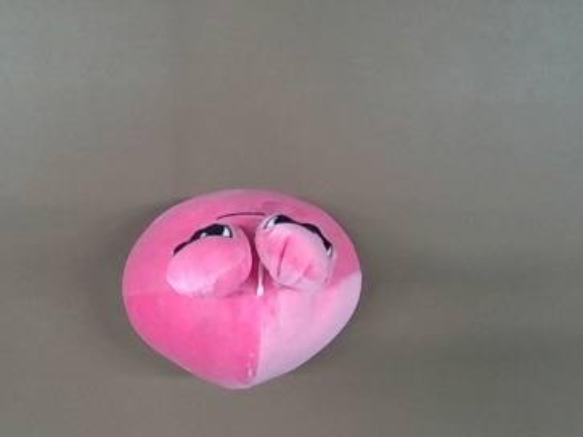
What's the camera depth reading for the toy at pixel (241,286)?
Relative to the camera, the toy at pixel (241,286) sits at a depth of 41.7 centimeters.
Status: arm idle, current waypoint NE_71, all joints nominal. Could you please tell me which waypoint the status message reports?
The waypoint is NE_71.
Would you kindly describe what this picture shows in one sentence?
A rounded pink plush toy with two stubby protruding parts and black-and-white eye details rests on a plain brownish-grey surface.
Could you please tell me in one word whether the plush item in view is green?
Pink.
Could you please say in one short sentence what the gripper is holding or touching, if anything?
No gripper is visible in the photo, and nothing is seen being held or touched.
